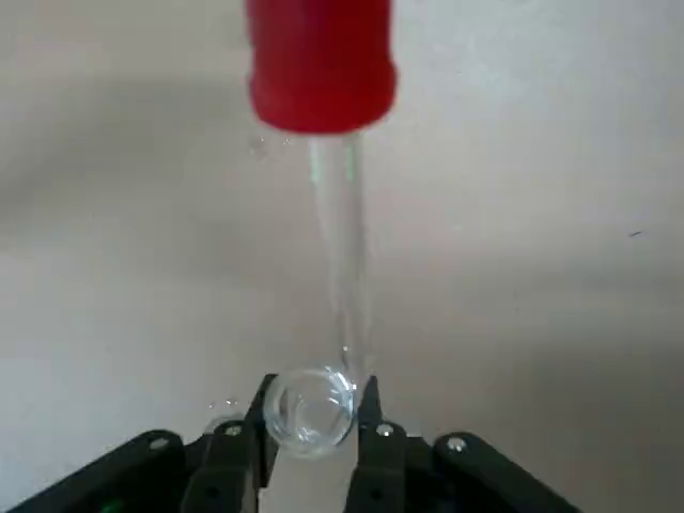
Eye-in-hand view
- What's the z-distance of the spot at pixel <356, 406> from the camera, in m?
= 0.139
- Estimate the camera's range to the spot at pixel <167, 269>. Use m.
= 0.310
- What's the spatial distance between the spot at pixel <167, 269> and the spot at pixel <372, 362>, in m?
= 0.167
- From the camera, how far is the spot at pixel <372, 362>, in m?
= 0.297
